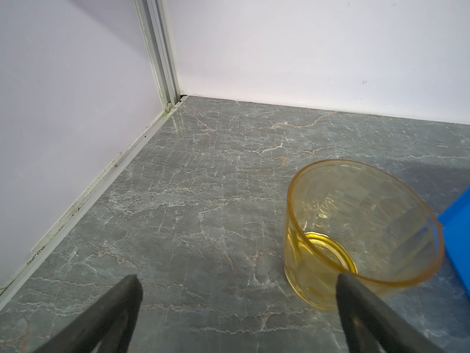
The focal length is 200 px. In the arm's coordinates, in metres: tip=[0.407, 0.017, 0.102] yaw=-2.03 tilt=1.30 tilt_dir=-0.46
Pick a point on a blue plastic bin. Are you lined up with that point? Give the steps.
Blue plastic bin: at (468, 234)
Going straight down, the gripper lands at: (234, 335)
Error right in the image ≈ 0.205 m
Error up in the image ≈ 0.055 m
Image right, in the arm's axes = (cos(yaw), sin(yaw)) = (cos(-2.03), sin(-2.03)) = (-0.443, -0.896)
Image up, in the arm's axes = (-sin(yaw), cos(yaw)) = (0.896, -0.443)
Move = error right × image right + error up × image up = 0.205 × (-0.443, -0.896) + 0.055 × (0.896, -0.443) = (-0.042, -0.208) m
Target = tip + move = (0.407, 0.017) + (-0.042, -0.208) = (0.365, -0.191) m
Distance to move = √((-0.042)² + (-0.208)²) = 0.212 m
Lined up (within 0.02 m)? 0.212 ≥ 0.02, so no
